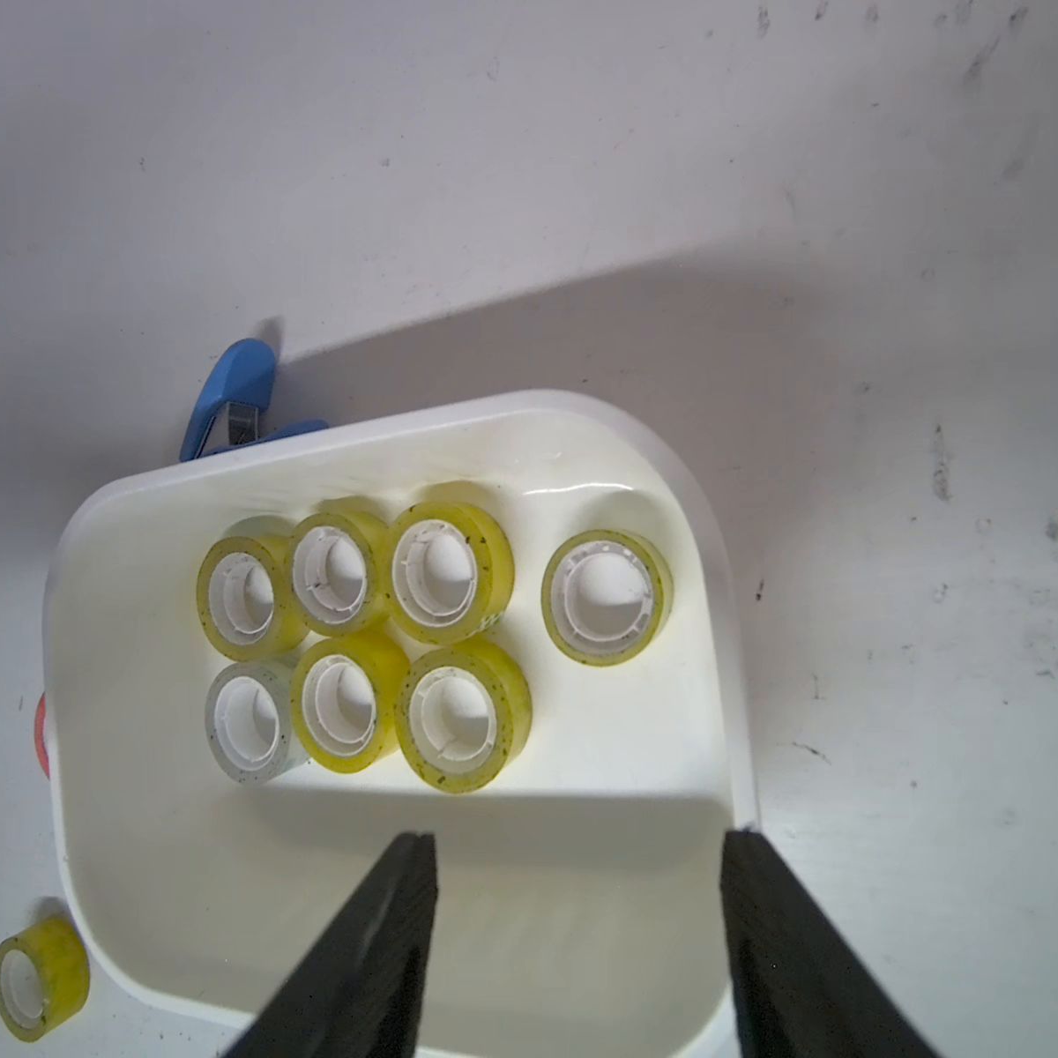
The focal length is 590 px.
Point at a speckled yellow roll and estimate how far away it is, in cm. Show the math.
Pixel: (461, 711)
Endpoints: (398, 735), (530, 699)
Span in pixels = √((530 - 398)² + (735 - 699)²) = 137 px
Physical span ≈ 5.1 cm
Depth = focal length × physical span / span in pixels = 590 × 5.1 / 137 = 22.0 cm
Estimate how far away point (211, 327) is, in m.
0.279
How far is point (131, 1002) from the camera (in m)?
0.296
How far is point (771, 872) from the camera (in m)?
0.082
